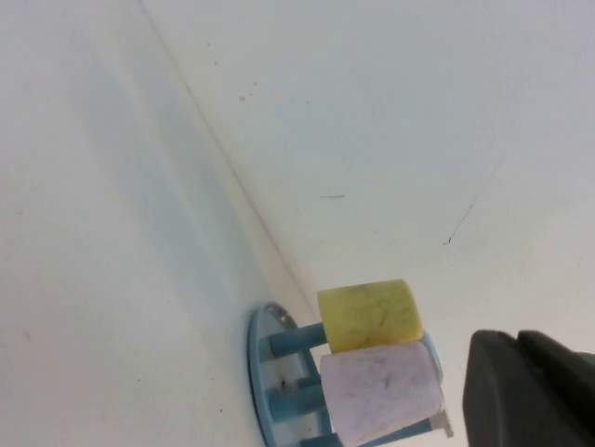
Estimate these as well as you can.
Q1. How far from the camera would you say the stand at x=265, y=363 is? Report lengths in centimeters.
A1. 48.5 cm

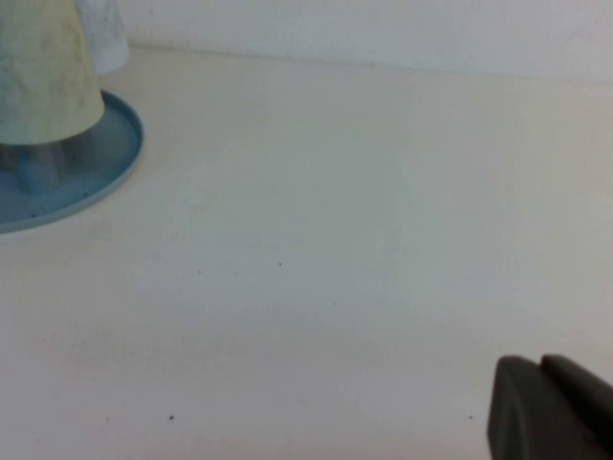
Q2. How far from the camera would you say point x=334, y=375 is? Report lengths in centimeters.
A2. 29.4 cm

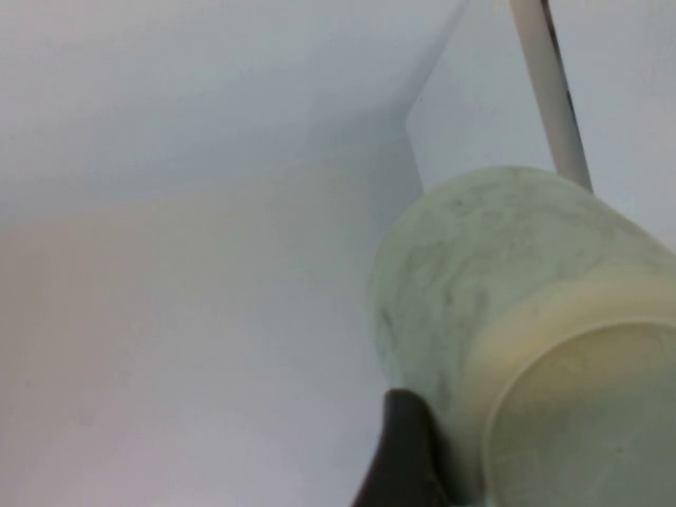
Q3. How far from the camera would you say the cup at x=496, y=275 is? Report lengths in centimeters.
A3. 11.1 cm

